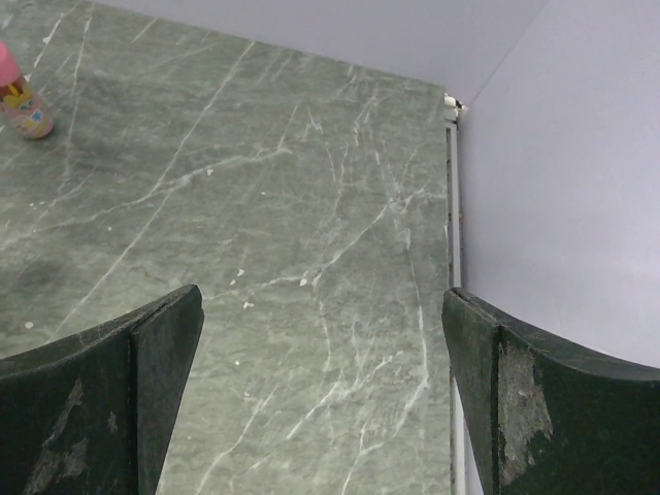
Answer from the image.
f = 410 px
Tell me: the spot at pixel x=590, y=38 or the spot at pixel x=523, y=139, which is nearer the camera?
The spot at pixel x=590, y=38, I think.

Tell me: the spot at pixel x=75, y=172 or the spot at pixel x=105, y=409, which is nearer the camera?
The spot at pixel x=105, y=409, I think.

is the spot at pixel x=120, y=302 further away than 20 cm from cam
Yep.

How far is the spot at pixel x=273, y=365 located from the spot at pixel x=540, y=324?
Roughly 29.7 cm in a straight line.

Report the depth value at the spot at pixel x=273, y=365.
It's roughly 46.5 cm from the lens.

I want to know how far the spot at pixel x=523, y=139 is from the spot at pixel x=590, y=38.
About 12.8 cm apart.

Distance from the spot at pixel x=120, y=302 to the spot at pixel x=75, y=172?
The distance is about 18.1 cm.

